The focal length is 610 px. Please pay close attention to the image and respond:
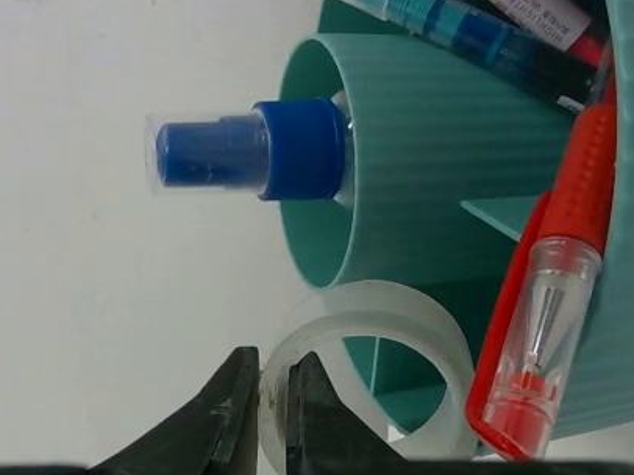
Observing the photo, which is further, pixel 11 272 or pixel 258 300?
pixel 258 300

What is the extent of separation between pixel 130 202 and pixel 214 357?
0.414 feet

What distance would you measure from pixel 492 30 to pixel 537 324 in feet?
0.222

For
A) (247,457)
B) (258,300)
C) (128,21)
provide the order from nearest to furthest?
(247,457)
(128,21)
(258,300)

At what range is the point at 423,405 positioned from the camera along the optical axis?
18.2cm

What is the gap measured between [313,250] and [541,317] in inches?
3.38

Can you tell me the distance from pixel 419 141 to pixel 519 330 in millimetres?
48

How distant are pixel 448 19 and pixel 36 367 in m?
0.372

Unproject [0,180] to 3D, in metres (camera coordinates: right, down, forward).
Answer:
(-0.195, -0.035, 0.374)

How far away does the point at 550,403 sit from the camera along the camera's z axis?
96 mm

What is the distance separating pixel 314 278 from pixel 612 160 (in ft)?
0.290

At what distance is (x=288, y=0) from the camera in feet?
1.324

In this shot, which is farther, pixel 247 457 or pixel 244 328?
pixel 244 328

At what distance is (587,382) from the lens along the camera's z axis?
0.110 m

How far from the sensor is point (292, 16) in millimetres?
407

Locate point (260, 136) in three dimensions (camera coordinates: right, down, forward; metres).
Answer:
(-0.012, -0.021, 0.131)

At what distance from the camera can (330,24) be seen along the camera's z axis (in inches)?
8.15

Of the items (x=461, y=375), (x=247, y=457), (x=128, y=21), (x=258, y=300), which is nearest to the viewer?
(x=247, y=457)

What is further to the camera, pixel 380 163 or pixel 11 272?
pixel 11 272

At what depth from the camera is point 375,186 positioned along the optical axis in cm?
12.7

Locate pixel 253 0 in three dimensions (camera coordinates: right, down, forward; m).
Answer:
(-0.040, -0.148, 0.397)

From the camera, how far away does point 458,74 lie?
135 mm

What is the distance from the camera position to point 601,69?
113 mm
